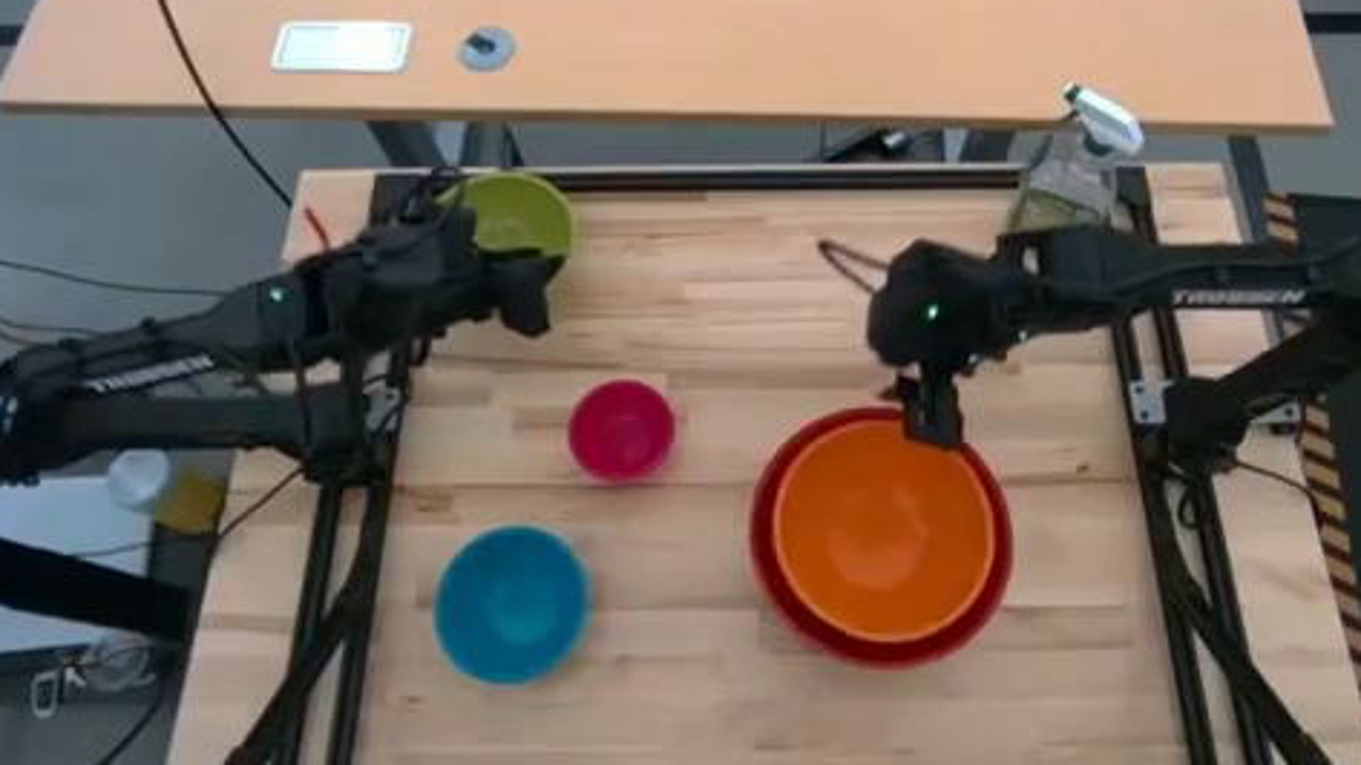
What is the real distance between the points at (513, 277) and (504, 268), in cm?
1.7
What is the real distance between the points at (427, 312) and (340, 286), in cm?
8.9
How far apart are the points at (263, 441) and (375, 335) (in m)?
0.226
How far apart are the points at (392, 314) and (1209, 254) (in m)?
0.621
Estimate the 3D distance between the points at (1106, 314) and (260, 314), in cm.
64.7
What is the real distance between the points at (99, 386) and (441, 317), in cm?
25.8
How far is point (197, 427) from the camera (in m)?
0.831
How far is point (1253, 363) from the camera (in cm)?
83.5
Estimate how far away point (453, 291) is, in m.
0.799
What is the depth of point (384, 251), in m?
0.703
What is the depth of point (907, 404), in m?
0.782
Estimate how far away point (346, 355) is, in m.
0.770
